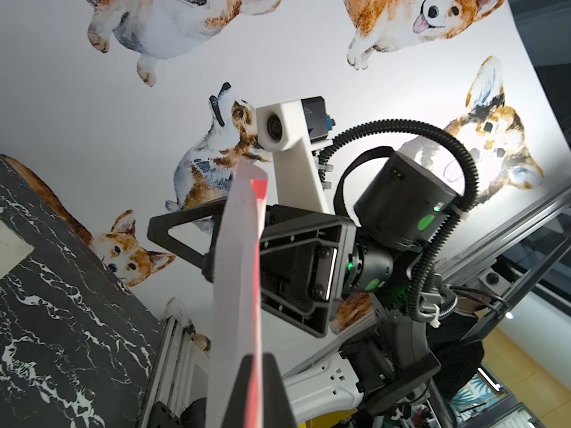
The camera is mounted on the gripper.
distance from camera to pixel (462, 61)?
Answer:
Approximately 641 mm
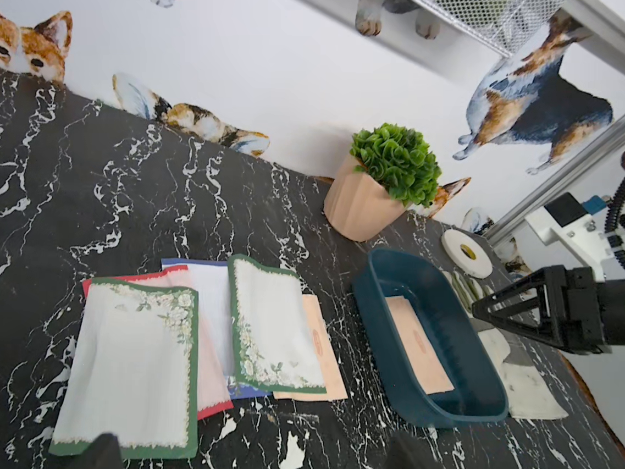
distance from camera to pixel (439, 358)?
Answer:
Approximately 588 mm
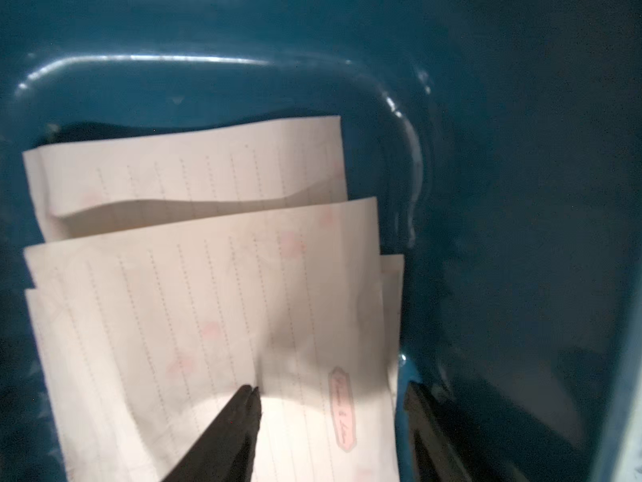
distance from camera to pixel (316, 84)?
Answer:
Approximately 84 mm
